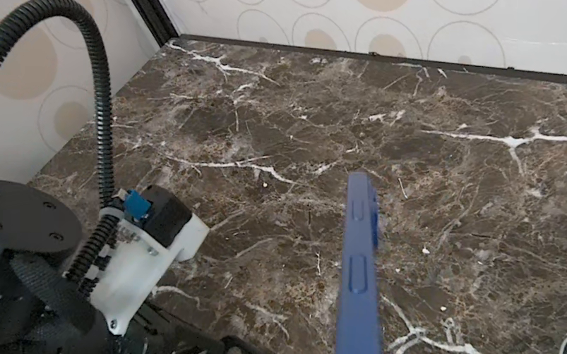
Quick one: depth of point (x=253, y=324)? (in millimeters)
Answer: 436 millimeters.
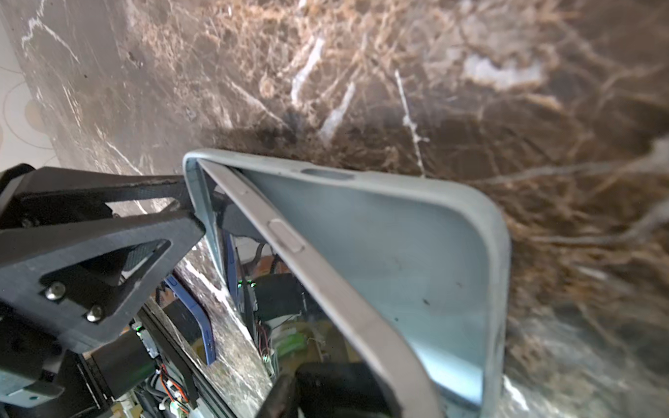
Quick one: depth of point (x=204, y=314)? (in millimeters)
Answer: 269 millimeters.
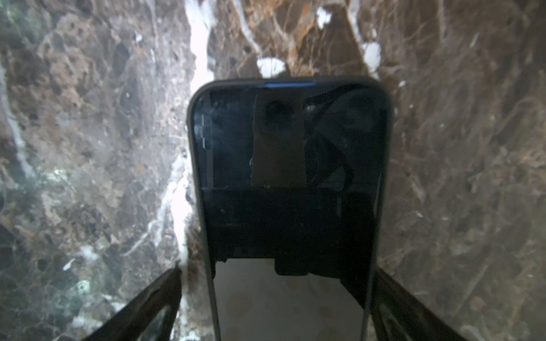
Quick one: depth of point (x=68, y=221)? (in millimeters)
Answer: 91 millimeters.
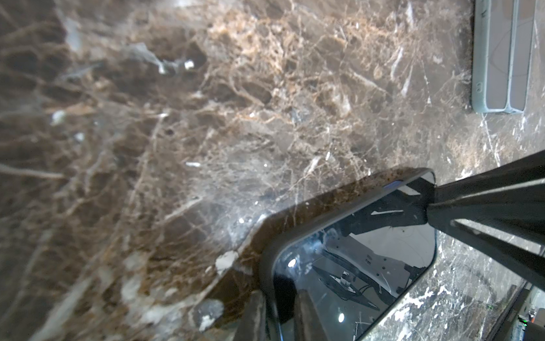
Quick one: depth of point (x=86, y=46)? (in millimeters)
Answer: 65 millimeters.
